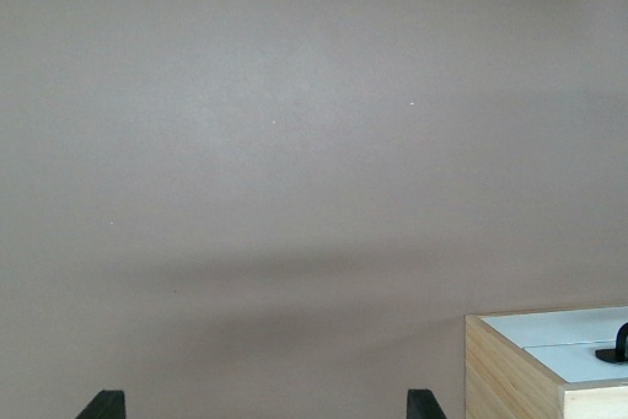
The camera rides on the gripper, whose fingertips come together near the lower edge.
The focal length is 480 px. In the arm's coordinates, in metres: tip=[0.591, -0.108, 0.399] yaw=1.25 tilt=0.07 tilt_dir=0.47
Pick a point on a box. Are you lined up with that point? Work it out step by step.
Box: pixel (565, 411)
Spot straight below the gripper: (271, 226)
Error right in the image ≈ 0.240 m
Error up in the image ≈ -0.132 m
Image right, in the arm's axes = (cos(yaw), sin(yaw)) = (cos(1.25), sin(1.25)) = (0.315, 0.949)
Image up, in the arm's axes = (-sin(yaw), cos(yaw)) = (-0.949, 0.315)
Move = error right * image right + error up * image up = 0.240 * (0.315, 0.949) + (-0.132) * (-0.949, 0.315) = (0.201, 0.186) m
New position = tip + move = (0.591, -0.108) + (0.201, 0.186) = (0.792, 0.078) m
Length of the move = sqrt(0.201^2 + 0.186^2) = 0.274 m
Lined up (within 0.02 m)? 0.274 >= 0.02, so no
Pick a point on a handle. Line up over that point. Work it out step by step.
Handle: pixel (622, 355)
Spot straight below the gripper: (271, 226)
Error right in the image ≈ 0.319 m
Error up in the image ≈ -0.106 m
Image right, in the arm's axes = (cos(yaw), sin(yaw)) = (cos(1.25), sin(1.25)) = (0.315, 0.949)
Image up, in the arm's axes = (-sin(yaw), cos(yaw)) = (-0.949, 0.315)
Move = error right * image right + error up * image up = 0.319 * (0.315, 0.949) + (-0.106) * (-0.949, 0.315) = (0.201, 0.269) m
New position = tip + move = (0.591, -0.108) + (0.201, 0.269) = (0.792, 0.161) m
Length of the move = sqrt(0.201^2 + 0.269^2) = 0.336 m
Lined up already (within 0.02 m)? 0.336 >= 0.02, so no
